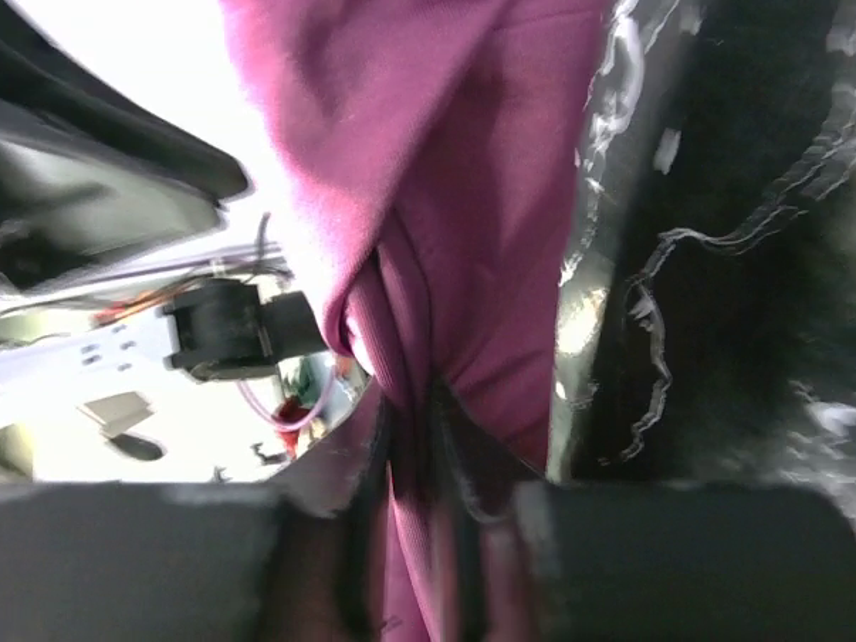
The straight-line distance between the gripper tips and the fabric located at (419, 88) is 0.075 m.
